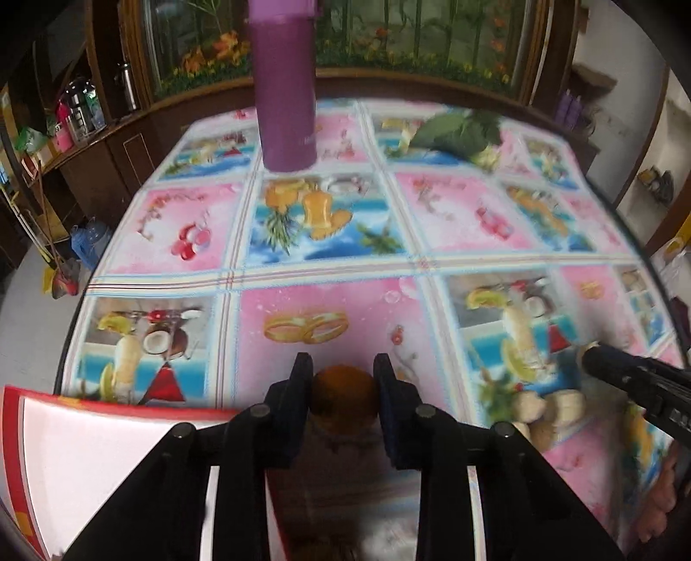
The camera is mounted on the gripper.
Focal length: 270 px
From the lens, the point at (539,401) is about 124 millimeters away.
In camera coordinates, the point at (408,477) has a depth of 117 millimeters.
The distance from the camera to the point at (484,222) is 235 millimeters.
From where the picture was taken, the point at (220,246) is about 206 millimeters away.
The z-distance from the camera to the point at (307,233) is 215 millimeters.
